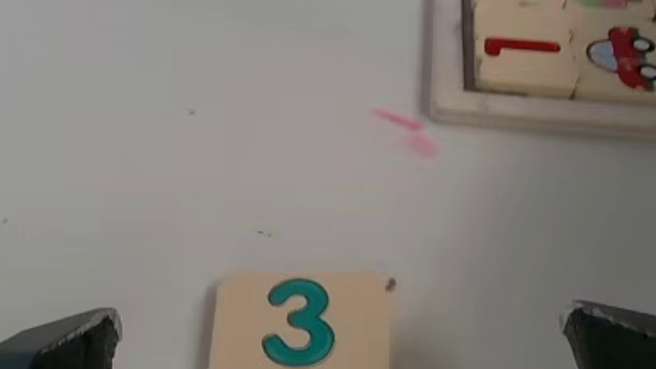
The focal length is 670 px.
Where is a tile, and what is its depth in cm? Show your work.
Position in the image: (311, 330)
Edge pixels: (213, 334), (390, 334)
Size in the image = 390 − 213 = 177 px
True size ≈ 3.6 cm
Distance from the camera = focal length × true size / size in the image = 670 × 3.6 / 177 = 13.6 cm
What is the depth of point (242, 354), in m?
0.133
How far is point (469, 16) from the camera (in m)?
0.204
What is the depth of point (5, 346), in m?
0.078
